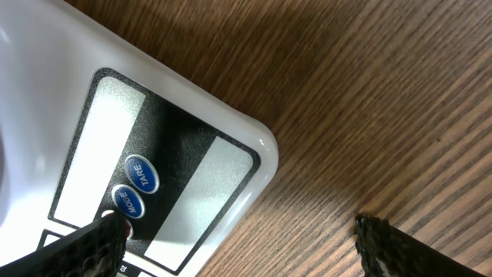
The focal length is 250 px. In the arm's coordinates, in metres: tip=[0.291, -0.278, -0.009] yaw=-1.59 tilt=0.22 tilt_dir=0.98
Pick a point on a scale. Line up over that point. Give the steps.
Scale: at (124, 142)
Spot straight below the gripper: (247, 214)
Offset right in the image ≈ -0.037 m
Offset up in the image ≈ 0.036 m
Image right, in the arm's axes = (cos(yaw), sin(yaw)) = (cos(-1.59), sin(-1.59)) = (-0.019, -1.000)
Image up, in the arm's axes = (-sin(yaw), cos(yaw)) = (1.000, -0.019)
Move = offset right × image right + offset up × image up = -0.037 × (-0.019, -1.000) + 0.036 × (1.000, -0.019) = (0.037, 0.036) m
Goal = tip + move = (0.291, -0.278) + (0.037, 0.036) = (0.328, -0.242) m
Length of the move = √(0.037² + 0.036²) = 0.052 m
Lined up to begin with (within 0.02 m)? 0.052 ≥ 0.02, so no
